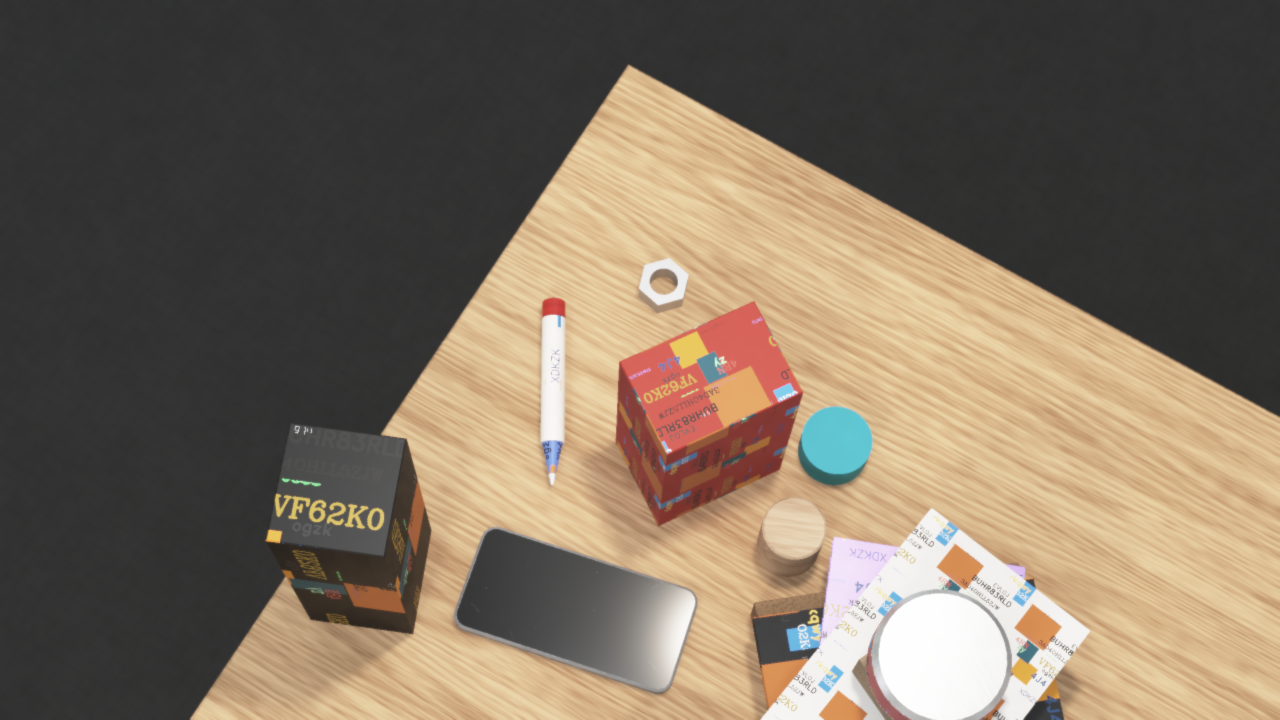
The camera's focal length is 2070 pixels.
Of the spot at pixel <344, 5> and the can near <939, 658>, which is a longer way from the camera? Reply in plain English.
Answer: The spot at pixel <344, 5> is further away.
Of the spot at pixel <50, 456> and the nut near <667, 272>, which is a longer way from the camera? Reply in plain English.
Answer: The spot at pixel <50, 456> is further away.
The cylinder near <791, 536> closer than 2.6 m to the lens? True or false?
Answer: true
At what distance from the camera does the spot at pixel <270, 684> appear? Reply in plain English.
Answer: 1.39 m or so.
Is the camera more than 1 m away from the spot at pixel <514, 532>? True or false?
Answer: true
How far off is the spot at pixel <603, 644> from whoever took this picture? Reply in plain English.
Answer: 1.40 m from the camera.
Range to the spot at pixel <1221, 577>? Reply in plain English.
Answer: It's 1.43 m away.
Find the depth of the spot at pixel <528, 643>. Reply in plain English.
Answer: Looks like 1.40 m.
